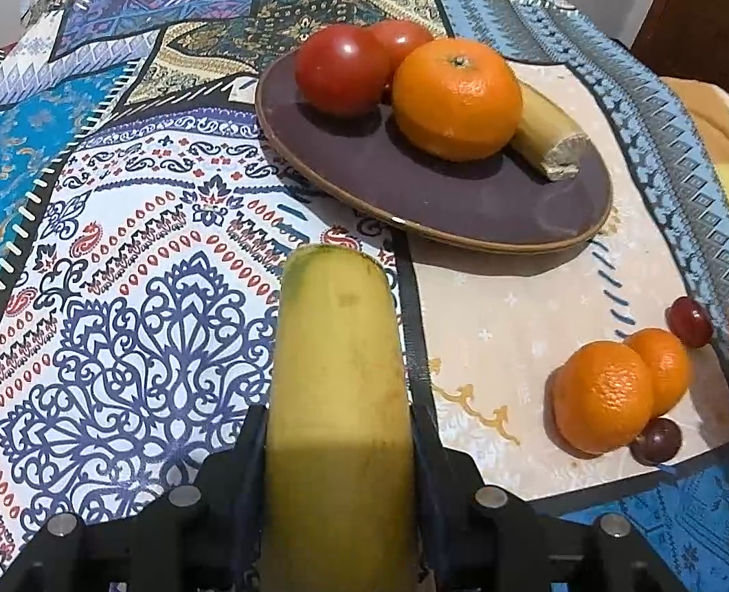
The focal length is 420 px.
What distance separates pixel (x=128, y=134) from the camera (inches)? 7.2 in
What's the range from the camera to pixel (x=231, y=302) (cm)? 14.4 cm
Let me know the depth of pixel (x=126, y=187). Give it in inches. 6.3 in
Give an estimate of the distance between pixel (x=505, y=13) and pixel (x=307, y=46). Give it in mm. 266 mm
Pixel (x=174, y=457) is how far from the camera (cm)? 11.1 cm
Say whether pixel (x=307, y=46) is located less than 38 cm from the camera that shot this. Yes
